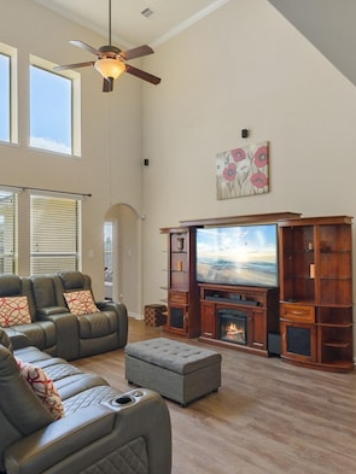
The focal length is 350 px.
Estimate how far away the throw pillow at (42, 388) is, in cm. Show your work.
Edges: (14, 357), (61, 417)
Physical span ≈ 37.5 cm
Span in the image = √((61 − 14)² + (417 − 357)²) = 76 px
Distance from the camera = focal length × physical span / span in the image = 350 × 37.5 / 76 = 172.7 cm
